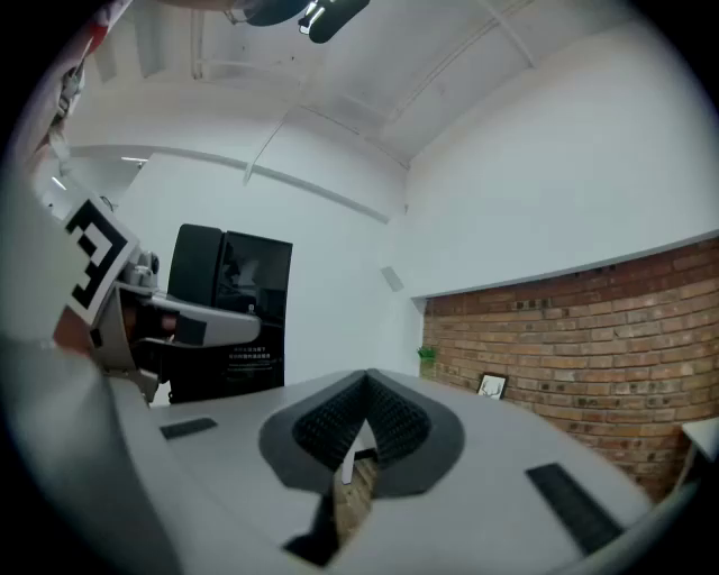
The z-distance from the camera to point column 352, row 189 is 1376 mm.
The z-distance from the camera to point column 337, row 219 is 1303 mm.
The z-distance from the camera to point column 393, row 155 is 1744 mm.
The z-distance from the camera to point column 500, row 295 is 839 mm.
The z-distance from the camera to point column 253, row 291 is 146 mm.
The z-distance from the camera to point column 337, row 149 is 1382 mm.
